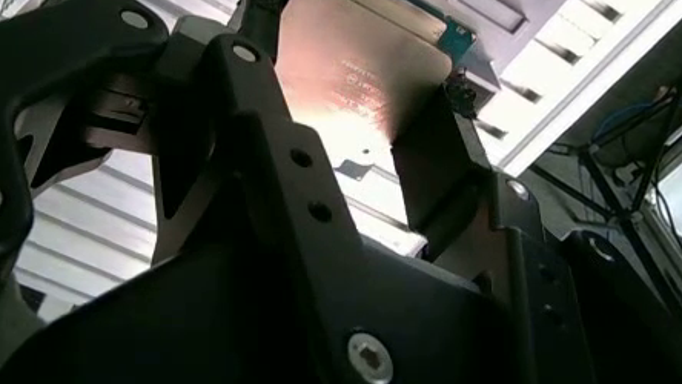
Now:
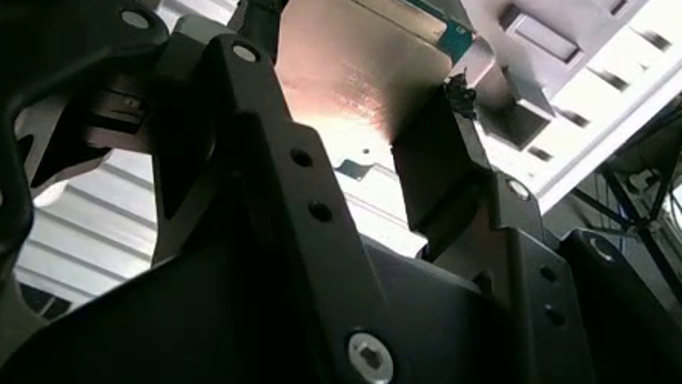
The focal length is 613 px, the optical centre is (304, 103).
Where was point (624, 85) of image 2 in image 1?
[575, 58]
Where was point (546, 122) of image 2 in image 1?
[491, 94]
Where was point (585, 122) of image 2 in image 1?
[537, 97]
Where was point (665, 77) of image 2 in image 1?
[617, 50]
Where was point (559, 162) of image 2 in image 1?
[513, 139]
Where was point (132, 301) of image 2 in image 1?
on the gripper
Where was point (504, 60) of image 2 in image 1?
hidden
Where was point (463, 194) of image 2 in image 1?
on the gripper
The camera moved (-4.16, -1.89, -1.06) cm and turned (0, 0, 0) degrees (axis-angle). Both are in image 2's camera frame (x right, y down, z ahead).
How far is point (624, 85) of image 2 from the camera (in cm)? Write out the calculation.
Same point in image 1: (575, 58)
Lens distortion: small
Corrected for the turn = (575, 58) rotated by (0, 0, 0) degrees = (575, 58)
Parallax in x = 575 − 624 = -49 px
Pixels from centre = 575 − 304 = 271 px
Depth = (focal length × move right − pixels from centre × move ahead) ÷ parallax = (613 × (-4.16) − 271 × (-1.06)) ÷ (-49) = (-2550.08 − (-287.26)) ÷ (-49) = -2262.82 ÷ (-49) = 46.2 cm
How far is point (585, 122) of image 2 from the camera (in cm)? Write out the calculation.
Same point in image 1: (537, 97)
Lens distortion: small
Corrected for the turn = (537, 97) rotated by (0, 0, 0) degrees = (537, 97)
Parallax in x = 537 − 585 = -48 px
Pixels from centre = 537 − 304 = 233 px
Depth = (focal length × move right − pixels from centre × move ahead) ÷ parallax = (613 × (-4.16) − 233 × (-1.06)) ÷ (-48) = (-2550.08 − (-246.98)) ÷ (-48) = -2303.1 ÷ (-48) = 48.0 cm
